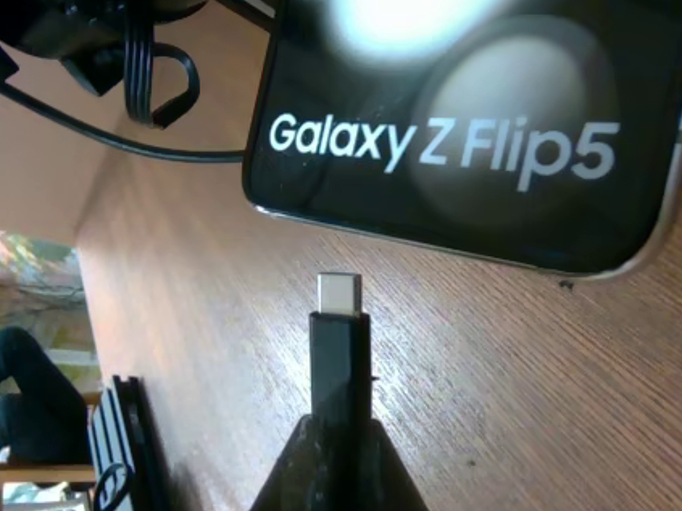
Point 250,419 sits 12.1 inches from the camera.
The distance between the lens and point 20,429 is 54.2 inches.
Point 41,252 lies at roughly 85.5 inches from the camera.
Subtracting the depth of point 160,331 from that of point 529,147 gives -14.4 inches.
